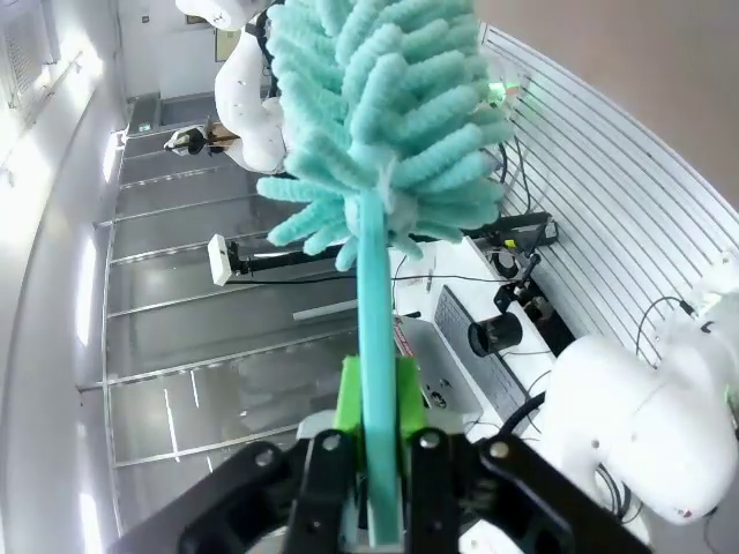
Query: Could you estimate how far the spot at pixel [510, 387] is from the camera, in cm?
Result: Close to 88.1 cm.
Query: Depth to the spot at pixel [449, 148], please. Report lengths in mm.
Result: 131 mm.
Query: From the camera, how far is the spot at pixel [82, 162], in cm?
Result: It's about 326.3 cm away.
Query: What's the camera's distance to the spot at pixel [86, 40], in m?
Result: The camera is 3.136 m from the spot at pixel [86, 40].
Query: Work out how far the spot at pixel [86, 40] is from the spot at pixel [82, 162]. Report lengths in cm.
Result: That's roughly 142.8 cm.
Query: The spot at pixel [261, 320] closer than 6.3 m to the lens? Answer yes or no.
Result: Yes
